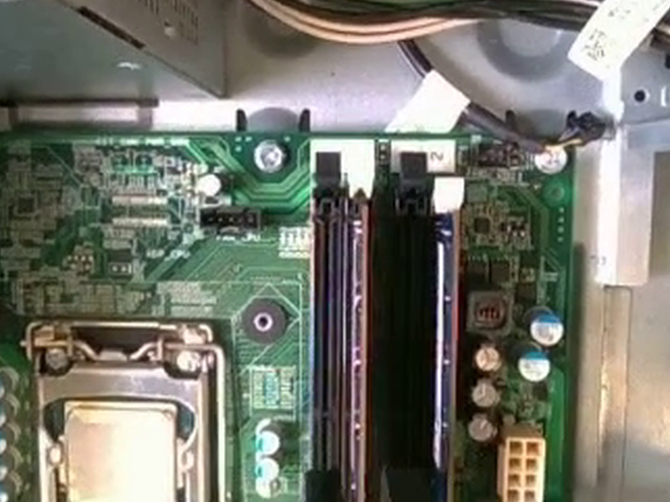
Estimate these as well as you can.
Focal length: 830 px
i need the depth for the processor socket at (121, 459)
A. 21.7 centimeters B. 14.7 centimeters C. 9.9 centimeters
A. 21.7 centimeters

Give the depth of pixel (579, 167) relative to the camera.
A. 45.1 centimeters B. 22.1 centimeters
B. 22.1 centimeters

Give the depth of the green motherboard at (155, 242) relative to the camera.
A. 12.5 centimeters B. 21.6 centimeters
B. 21.6 centimeters

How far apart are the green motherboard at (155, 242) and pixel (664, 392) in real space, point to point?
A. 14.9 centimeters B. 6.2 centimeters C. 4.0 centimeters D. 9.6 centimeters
A. 14.9 centimeters

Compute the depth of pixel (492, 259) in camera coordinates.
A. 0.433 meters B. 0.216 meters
B. 0.216 meters

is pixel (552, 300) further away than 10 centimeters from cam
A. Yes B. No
A. Yes

